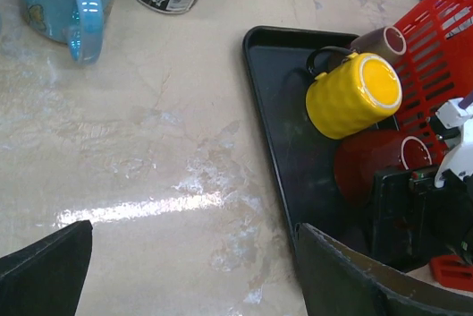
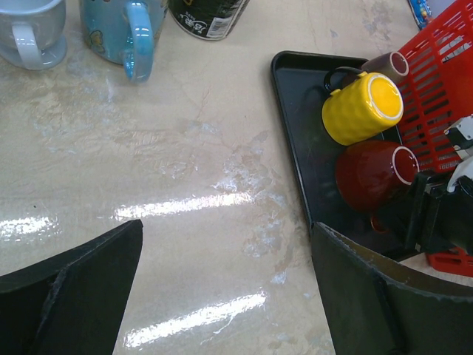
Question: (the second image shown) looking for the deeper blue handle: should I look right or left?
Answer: left

